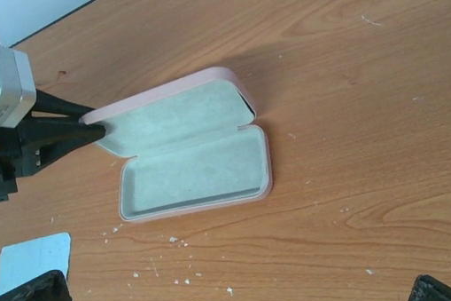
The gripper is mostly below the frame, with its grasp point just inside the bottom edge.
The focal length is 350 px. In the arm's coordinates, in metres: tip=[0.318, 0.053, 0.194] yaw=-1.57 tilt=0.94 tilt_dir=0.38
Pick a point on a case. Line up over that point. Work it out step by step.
Case: at (199, 157)
Going straight down, the gripper lands at: (356, 294)
Error right in the image: about -0.134 m
Error up in the image: about 0.130 m
Image right, in the arm's axes = (cos(yaw), sin(yaw)) = (cos(-1.57), sin(-1.57)) = (0.001, -1.000)
Image up, in the arm's axes = (-sin(yaw), cos(yaw)) = (1.000, 0.001)
Move = error right * image right + error up * image up = -0.134 * (0.001, -1.000) + 0.130 * (1.000, 0.001) = (0.130, 0.134) m
Goal = tip + move = (0.318, 0.053) + (0.130, 0.134) = (0.448, 0.187) m
Distance to move = sqrt(0.130^2 + 0.134^2) = 0.187 m
Lined up already (within 0.02 m)? 0.187 >= 0.02, so no
